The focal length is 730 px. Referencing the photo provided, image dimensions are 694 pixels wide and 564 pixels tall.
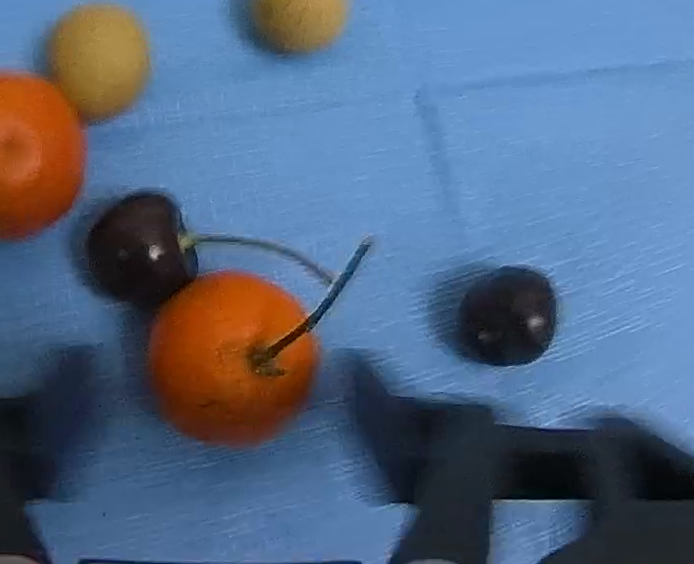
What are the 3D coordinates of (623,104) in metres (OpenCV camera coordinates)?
(0.096, -0.057, 0.231)

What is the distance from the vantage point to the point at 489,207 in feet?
0.667

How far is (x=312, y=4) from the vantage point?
181 mm

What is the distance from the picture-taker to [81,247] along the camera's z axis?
16.4cm

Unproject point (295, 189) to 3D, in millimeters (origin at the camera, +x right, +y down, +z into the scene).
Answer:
(-13, -24, 185)

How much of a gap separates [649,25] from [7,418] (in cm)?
25.3

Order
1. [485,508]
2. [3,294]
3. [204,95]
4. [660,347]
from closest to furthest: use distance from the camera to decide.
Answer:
1. [485,508]
2. [3,294]
3. [204,95]
4. [660,347]

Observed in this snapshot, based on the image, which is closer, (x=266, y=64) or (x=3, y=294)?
(x=3, y=294)

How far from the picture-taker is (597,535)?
7.1cm

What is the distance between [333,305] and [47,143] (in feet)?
0.260

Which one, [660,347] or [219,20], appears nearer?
[219,20]

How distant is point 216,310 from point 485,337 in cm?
7.2

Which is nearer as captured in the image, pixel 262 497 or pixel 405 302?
pixel 262 497

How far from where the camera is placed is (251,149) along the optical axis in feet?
0.604

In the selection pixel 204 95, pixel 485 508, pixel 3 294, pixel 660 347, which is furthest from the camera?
pixel 660 347

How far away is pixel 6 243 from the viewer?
0.520 ft

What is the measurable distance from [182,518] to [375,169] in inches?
4.04

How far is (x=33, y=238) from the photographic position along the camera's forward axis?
0.528 feet

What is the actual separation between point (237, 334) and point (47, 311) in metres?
0.048

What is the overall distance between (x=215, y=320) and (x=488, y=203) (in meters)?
0.092

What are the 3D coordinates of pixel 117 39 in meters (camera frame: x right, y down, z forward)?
(-0.054, -0.057, 0.159)

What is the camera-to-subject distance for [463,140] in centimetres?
20.6

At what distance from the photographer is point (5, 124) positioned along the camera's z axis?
5.48 inches
